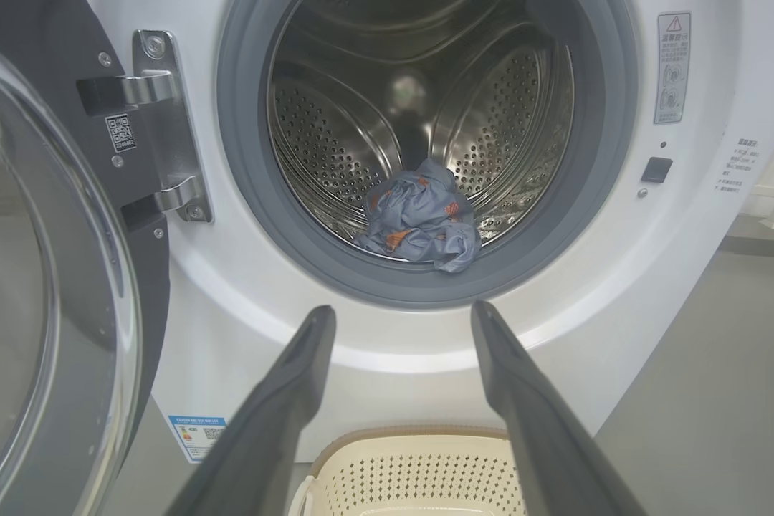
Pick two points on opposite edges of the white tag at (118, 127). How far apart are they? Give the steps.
Physical span ≈ 2.0 cm
Endpoints: (115, 115), (125, 150)
Span in pixels = √((125 - 115)² + (150 - 115)²) = 36 px
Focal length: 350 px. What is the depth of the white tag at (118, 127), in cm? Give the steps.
Distance from the camera = focal length × physical span / span in pixels = 350 × 2.0 / 36 = 19.4 cm
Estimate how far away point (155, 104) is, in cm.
22.5
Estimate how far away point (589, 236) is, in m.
0.329
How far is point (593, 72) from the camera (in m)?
0.264
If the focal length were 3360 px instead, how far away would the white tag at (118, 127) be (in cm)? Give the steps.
Distance from the camera = focal length × physical span / span in pixels = 3360 × 2.0 / 36 = 186.7 cm
